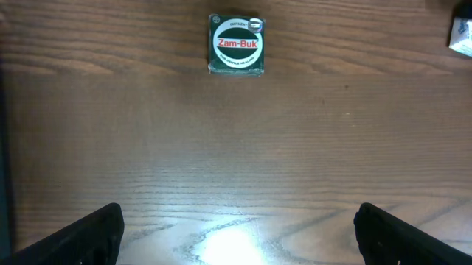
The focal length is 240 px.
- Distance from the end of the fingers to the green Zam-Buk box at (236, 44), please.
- ~22.0 centimeters
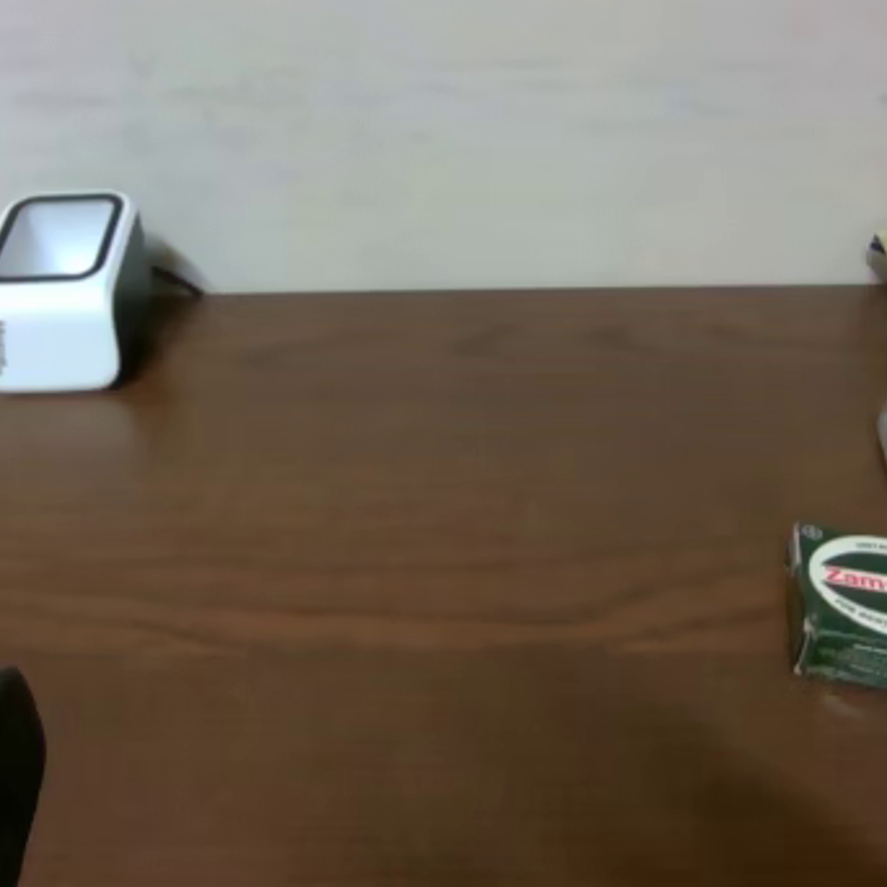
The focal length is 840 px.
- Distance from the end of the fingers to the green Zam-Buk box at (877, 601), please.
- ~26.3 centimeters
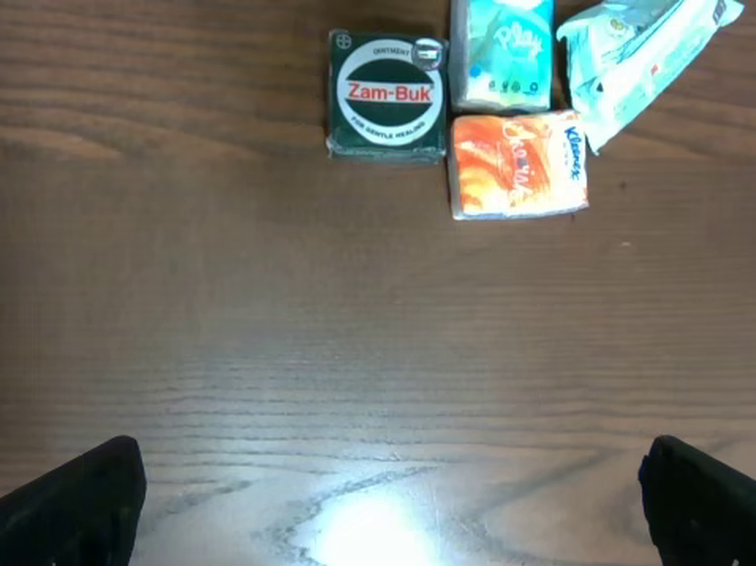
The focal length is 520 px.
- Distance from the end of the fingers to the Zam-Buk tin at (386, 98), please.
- ~21.8 centimeters
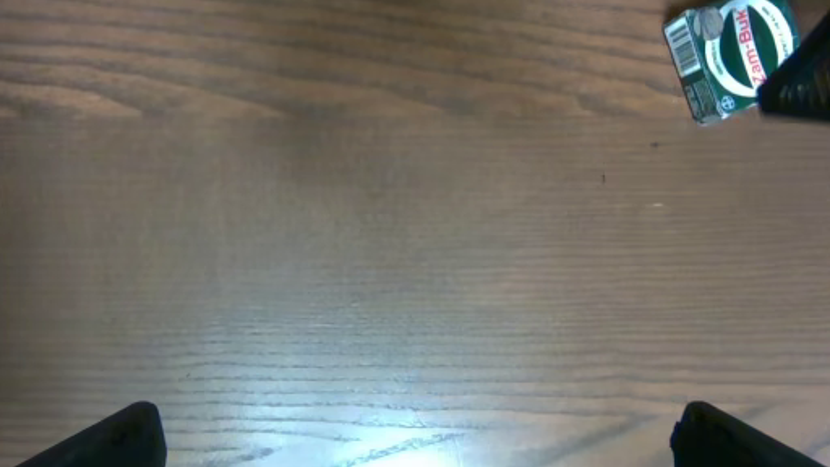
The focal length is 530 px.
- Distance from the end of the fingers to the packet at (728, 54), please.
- ~29.5 centimeters
